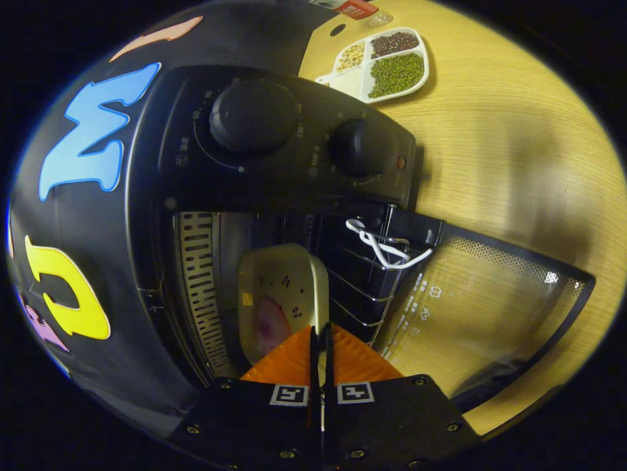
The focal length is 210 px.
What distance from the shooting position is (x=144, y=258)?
2.75 inches

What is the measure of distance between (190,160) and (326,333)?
130 millimetres

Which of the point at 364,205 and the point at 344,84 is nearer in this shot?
the point at 364,205

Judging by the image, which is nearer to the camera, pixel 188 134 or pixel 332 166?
pixel 188 134

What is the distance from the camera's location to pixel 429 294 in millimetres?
144

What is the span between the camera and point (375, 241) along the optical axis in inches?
4.62

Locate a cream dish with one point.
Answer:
[283, 281]

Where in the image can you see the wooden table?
[518,163]

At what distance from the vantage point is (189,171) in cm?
7.1

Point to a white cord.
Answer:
(383, 250)

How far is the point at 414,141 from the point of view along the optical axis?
13.1cm

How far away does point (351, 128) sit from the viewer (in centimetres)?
9.4

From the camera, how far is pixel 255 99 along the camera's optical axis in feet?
0.213

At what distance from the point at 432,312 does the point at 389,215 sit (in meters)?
0.097

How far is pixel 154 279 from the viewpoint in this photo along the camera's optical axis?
7.4 cm

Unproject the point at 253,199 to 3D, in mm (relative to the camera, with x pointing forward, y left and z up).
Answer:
(92, 27, 19)

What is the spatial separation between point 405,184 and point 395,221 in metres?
0.033

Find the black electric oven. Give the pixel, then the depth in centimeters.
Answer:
[264, 131], 7.2 centimeters

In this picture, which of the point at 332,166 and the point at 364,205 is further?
the point at 364,205

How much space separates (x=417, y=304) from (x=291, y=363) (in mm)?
119

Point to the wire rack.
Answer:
[355, 275]

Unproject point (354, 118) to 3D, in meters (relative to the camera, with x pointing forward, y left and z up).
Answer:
(0.099, -0.023, 0.075)
